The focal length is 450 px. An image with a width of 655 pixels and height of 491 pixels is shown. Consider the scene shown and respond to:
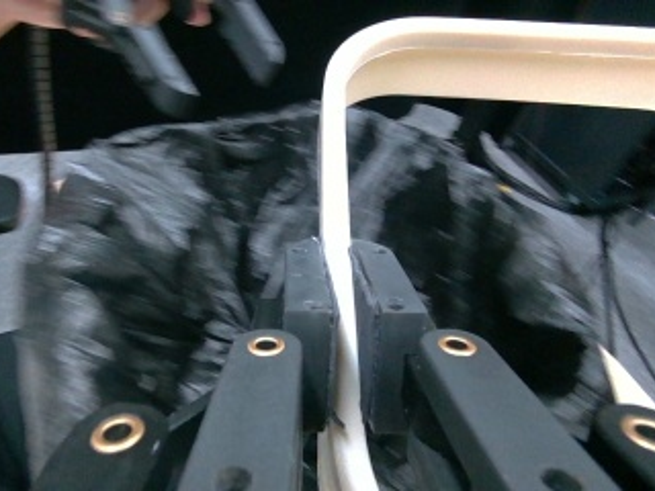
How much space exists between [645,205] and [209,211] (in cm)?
197.3

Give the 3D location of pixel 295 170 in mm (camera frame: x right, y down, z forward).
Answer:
(-17, -39, 234)

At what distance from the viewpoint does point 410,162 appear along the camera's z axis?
9.08 inches

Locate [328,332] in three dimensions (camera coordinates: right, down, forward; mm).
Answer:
(0, 15, 77)

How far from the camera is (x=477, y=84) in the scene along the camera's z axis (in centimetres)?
18.9

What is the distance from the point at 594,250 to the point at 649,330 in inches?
13.12

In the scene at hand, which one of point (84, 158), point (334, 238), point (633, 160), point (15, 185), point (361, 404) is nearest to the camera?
point (361, 404)

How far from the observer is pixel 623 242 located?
174.4 cm

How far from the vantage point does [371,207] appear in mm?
232

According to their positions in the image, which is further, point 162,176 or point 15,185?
point 15,185

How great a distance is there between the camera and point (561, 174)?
1780 millimetres

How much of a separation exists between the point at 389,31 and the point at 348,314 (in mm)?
119

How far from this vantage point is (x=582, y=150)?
5.539ft

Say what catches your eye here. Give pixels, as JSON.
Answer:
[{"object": "blurred bag", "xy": [170, 266]}, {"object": "ring", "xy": [516, 48]}]

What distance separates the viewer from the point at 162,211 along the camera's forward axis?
0.201 m

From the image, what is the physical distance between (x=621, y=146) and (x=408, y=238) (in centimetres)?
171.6

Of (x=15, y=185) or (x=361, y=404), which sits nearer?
(x=361, y=404)

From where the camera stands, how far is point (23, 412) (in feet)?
1.492
